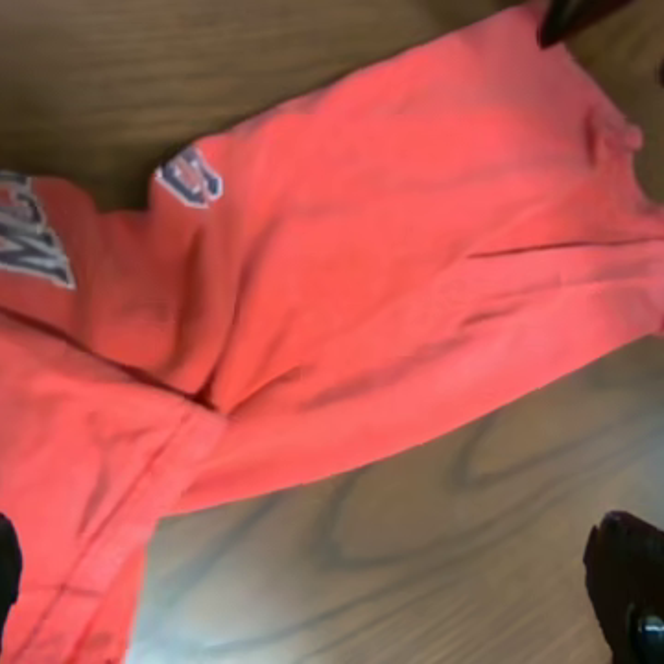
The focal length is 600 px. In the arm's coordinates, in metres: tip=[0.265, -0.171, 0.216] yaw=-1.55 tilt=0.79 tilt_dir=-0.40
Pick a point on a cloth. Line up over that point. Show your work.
Cloth: pixel (34, 358)
Spot straight below the gripper: (138, 501)
Gap right in the image ≈ -0.051 m
Gap up in the image ≈ 0.062 m
Image right, in the arm's axes = (cos(yaw), sin(yaw)) = (cos(-1.55), sin(-1.55)) = (0.021, -1.000)
Image up, in the arm's axes = (-sin(yaw), cos(yaw)) = (1.000, 0.021)
Move = gap right · image right + gap up · image up = -0.051 · (0.021, -1.000) + 0.062 · (1.000, 0.021) = (0.061, 0.052) m
Target = tip + move = (0.265, -0.171) + (0.061, 0.052) = (0.326, -0.119) m
Distance to move = √(0.061² + 0.052²) = 0.080 m
Lined up before the move (within 0.02 m)? 0.080 ≥ 0.02, so no
